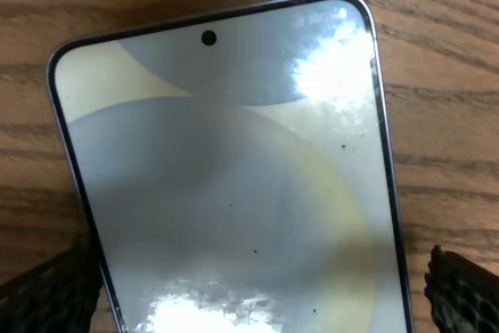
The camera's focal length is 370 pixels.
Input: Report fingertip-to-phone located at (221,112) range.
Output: 4.1 cm
